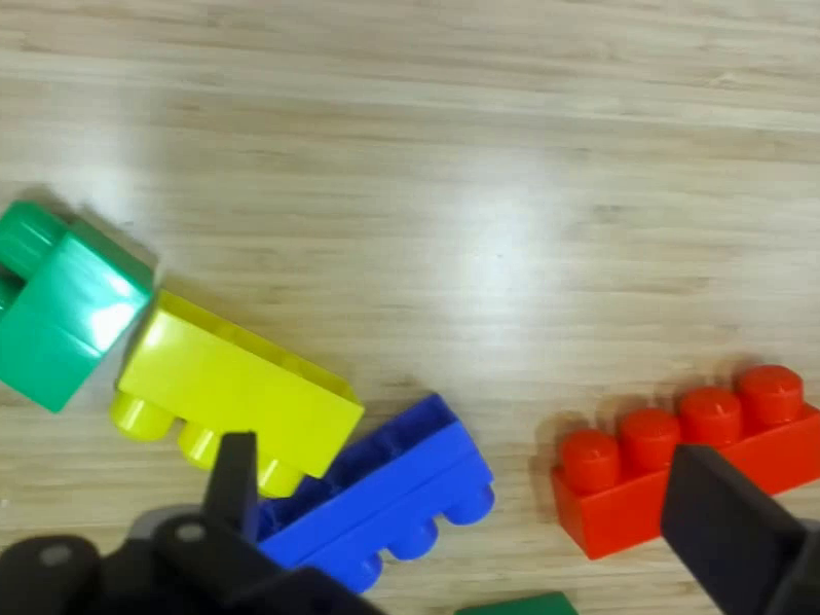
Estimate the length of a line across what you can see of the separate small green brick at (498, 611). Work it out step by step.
Physical size: about 6.3 cm
Endpoints: (456, 611), (575, 611)
Apparent size = 575 - 456 = 119 px
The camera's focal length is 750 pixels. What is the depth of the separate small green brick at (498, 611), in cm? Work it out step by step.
Distance = focal length * physical size / apparent size = 750 * 6.3 / 119 = 39.7 cm
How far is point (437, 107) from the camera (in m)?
0.309
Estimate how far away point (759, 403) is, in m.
0.367
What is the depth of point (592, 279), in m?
0.352
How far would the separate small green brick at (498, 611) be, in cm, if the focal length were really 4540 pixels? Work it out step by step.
Distance = focal length * physical size / apparent size = 4540 * 6.3 / 119 = 240.4 cm
